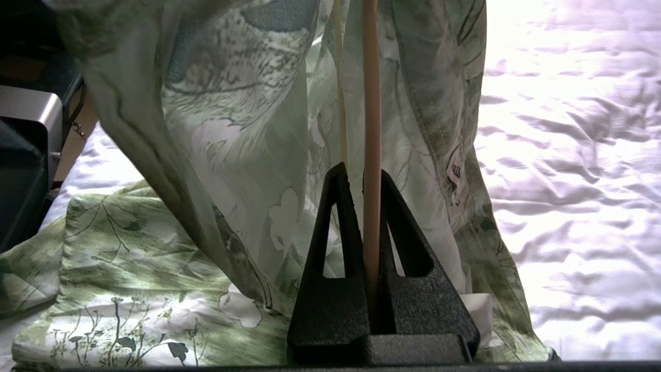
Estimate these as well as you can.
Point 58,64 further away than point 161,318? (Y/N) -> Y.
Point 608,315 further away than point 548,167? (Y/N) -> N.
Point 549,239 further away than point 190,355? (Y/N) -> Y.
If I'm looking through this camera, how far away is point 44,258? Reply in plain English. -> Point 44,258 has a depth from the camera of 0.323 m.
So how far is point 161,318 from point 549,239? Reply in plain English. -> Between point 161,318 and point 549,239, the distance is 0.414 m.
